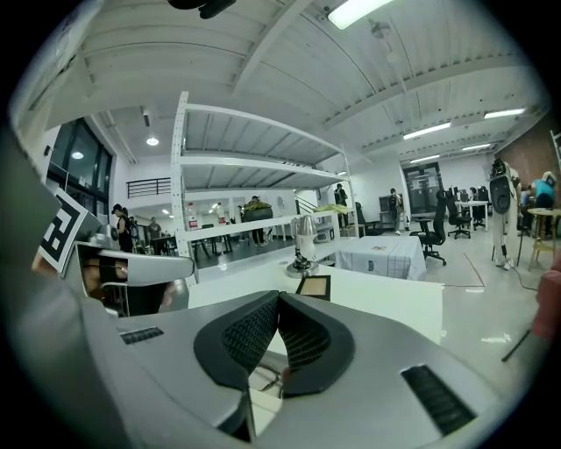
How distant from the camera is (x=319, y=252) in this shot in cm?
128.7

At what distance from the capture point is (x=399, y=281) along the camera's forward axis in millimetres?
334

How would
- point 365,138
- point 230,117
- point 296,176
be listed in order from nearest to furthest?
point 230,117
point 296,176
point 365,138

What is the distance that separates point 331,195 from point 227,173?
5.575 ft

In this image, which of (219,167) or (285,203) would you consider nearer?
(219,167)

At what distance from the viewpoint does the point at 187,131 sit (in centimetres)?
81.0

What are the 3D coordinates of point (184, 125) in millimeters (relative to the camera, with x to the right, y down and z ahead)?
(-722, -738, 727)

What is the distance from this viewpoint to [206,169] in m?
0.787

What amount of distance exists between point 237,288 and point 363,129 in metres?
3.888

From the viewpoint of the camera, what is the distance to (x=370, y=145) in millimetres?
3202

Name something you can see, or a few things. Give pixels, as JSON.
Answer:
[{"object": "glasses", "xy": [262, 376]}]

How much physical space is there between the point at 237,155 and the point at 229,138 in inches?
11.30

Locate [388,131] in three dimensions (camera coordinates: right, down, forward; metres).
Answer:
(2.817, -2.396, 2.453)

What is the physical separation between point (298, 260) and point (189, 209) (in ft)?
2.813

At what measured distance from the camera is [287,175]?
127.1 centimetres

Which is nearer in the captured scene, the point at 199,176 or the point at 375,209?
the point at 199,176

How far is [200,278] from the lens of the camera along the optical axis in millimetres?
904

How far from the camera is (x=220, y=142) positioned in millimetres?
1087
